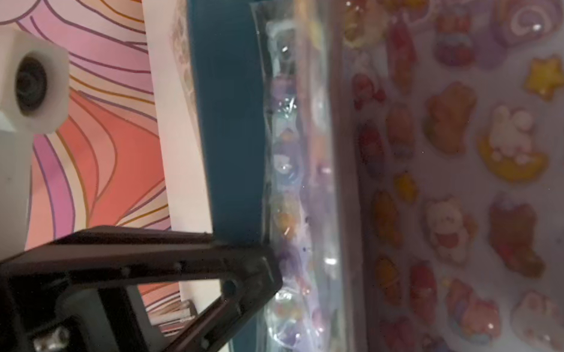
Compare the depth of point [114, 266] and point [502, 320]; which is closer to the camera?

point [502, 320]

What's the depth of point [561, 327] in this frame?

85 millimeters

From this vantage point, how far off is point [510, 64]?

83 millimeters

Quick one: depth of point [238, 179]?

161 millimeters

Report the depth value at point [160, 24].

472 millimeters

